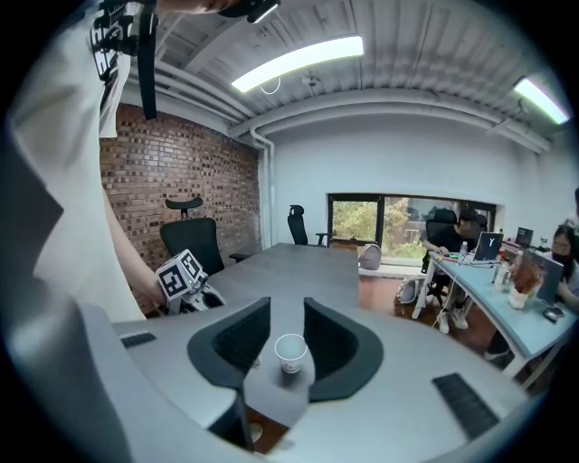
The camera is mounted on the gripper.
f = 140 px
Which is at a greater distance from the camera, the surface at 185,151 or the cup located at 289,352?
the surface at 185,151

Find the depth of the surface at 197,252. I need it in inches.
38.8 in

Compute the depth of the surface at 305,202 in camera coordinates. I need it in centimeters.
221.5 cm

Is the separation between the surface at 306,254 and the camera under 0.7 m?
no

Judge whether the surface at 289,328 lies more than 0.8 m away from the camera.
no

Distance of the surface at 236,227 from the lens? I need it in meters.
2.104 m

